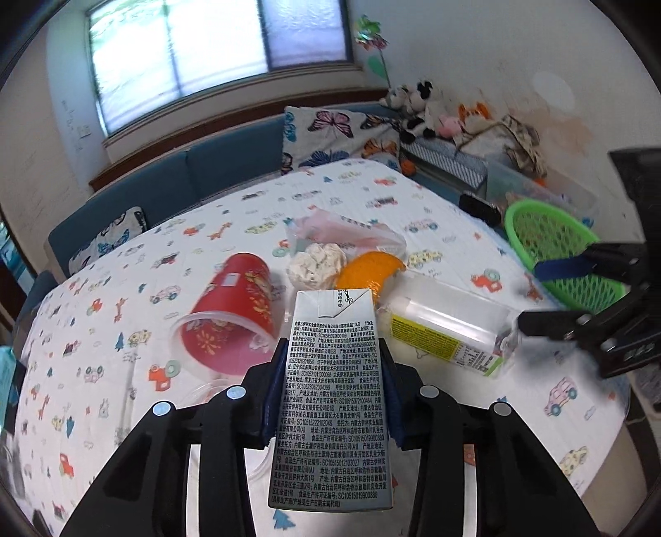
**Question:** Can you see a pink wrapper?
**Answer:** yes

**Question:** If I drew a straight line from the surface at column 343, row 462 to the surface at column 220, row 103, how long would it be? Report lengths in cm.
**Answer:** About 197.8 cm apart.

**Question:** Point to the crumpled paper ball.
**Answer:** column 316, row 264

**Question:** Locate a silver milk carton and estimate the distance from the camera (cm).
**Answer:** column 331, row 397, 8.9 cm

